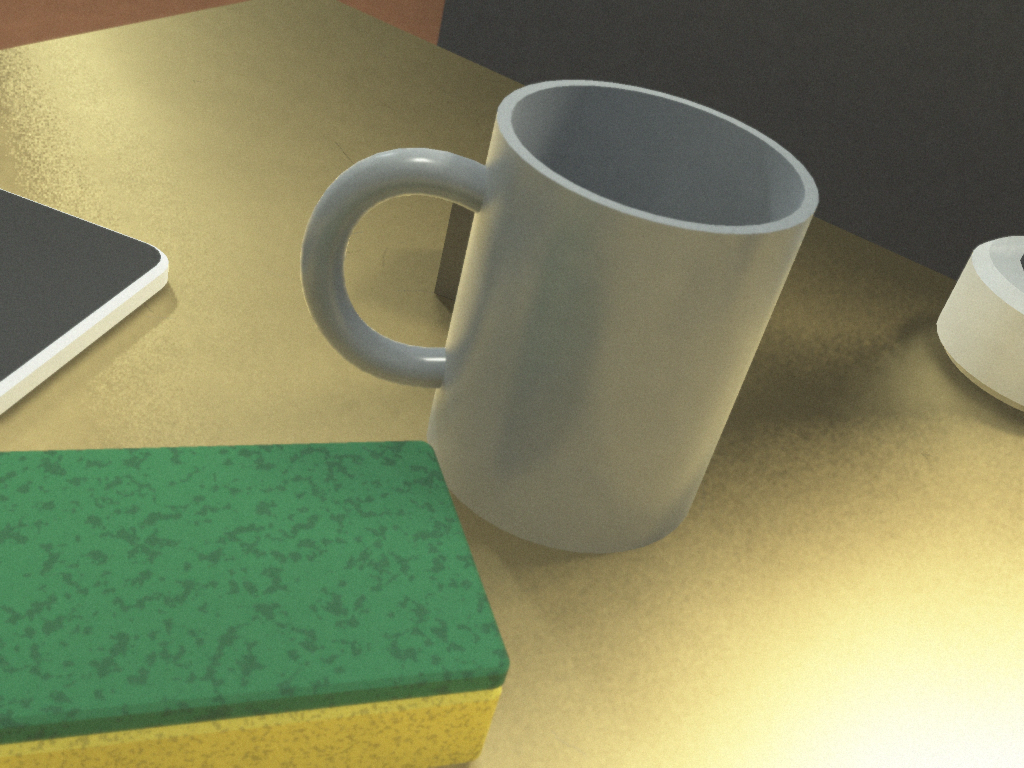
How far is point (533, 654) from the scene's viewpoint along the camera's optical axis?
0.761 ft

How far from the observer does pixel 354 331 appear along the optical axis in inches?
10.18

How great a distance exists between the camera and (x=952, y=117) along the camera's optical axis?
0.536 meters

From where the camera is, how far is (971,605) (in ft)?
0.902

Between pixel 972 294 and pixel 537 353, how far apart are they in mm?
194

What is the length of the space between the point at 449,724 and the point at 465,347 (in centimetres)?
8.7

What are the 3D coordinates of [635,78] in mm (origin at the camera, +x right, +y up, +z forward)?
(69, 169, 616)

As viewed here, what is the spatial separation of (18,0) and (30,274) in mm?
2439

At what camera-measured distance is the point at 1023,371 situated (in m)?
0.348

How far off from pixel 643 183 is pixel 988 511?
5.32 inches

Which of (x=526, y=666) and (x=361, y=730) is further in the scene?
(x=526, y=666)

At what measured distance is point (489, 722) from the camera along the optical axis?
0.657ft

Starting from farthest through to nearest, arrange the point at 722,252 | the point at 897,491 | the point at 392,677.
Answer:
the point at 897,491
the point at 722,252
the point at 392,677

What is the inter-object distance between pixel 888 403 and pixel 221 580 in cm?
22.7

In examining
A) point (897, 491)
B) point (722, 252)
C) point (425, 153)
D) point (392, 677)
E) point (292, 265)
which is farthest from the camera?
point (292, 265)

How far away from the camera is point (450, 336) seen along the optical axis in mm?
262

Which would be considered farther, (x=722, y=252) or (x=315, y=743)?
(x=722, y=252)

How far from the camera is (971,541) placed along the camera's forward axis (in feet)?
0.971

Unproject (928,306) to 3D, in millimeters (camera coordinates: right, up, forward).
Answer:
(152, 28, 404)

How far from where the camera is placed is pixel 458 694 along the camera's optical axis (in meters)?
0.193

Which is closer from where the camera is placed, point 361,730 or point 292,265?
point 361,730

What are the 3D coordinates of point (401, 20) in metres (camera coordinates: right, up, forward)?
(-0.280, 0.922, 2.816)

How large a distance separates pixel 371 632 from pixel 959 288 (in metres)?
0.261
